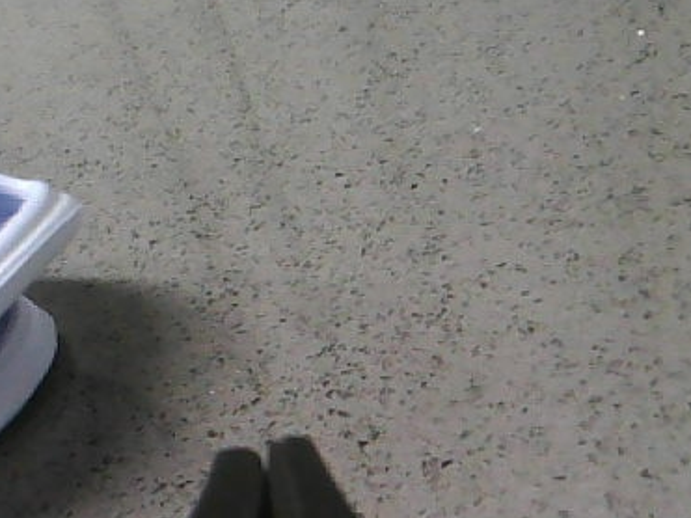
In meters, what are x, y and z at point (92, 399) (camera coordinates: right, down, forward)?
(-0.079, 0.044, 0.280)

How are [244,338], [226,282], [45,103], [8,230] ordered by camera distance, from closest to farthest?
[8,230], [244,338], [226,282], [45,103]

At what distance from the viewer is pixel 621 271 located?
0.881 feet

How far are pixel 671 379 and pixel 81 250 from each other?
21.4 cm

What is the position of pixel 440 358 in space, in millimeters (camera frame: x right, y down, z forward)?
(27, 28, 259)

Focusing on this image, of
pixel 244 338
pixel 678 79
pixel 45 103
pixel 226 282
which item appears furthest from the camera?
pixel 45 103

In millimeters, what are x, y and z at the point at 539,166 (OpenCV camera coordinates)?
(65, -31, 314)

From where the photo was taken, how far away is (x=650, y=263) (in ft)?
0.880

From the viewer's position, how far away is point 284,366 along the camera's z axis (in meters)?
0.272

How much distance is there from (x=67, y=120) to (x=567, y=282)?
26.3 cm

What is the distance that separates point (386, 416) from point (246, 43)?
0.251m

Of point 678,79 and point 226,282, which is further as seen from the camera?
point 678,79

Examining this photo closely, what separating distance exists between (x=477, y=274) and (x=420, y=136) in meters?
0.082

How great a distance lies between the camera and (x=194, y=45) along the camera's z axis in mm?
456

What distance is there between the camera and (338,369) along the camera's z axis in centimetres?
26.5

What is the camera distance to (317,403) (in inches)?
10.12

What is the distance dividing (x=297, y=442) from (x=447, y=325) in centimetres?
15.8

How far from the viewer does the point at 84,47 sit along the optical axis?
490 mm

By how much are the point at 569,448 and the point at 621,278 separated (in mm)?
61

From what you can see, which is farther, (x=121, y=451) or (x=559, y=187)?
(x=559, y=187)

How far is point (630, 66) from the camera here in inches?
13.61

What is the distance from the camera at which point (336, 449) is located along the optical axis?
243 mm

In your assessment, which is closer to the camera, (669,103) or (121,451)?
(121,451)
